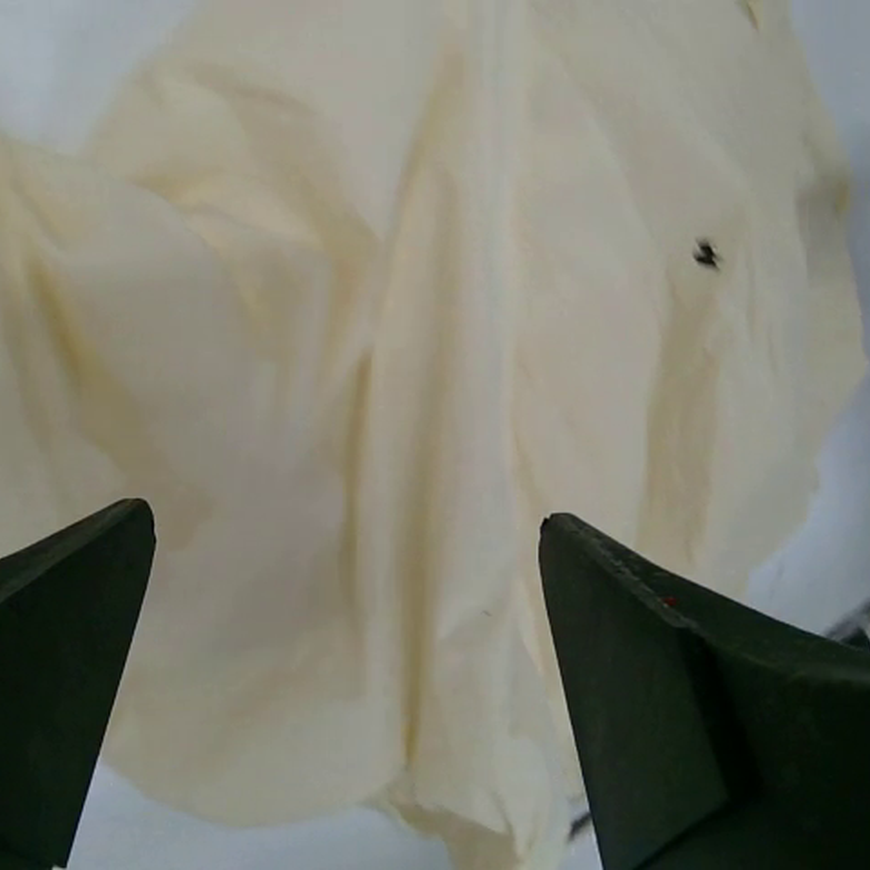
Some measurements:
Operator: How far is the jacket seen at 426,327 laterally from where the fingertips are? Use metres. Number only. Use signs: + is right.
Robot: 0.031
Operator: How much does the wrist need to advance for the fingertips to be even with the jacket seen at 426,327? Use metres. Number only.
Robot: 0.179
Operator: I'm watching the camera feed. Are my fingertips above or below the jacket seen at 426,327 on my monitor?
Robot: below
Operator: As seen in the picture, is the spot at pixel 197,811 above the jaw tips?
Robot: no
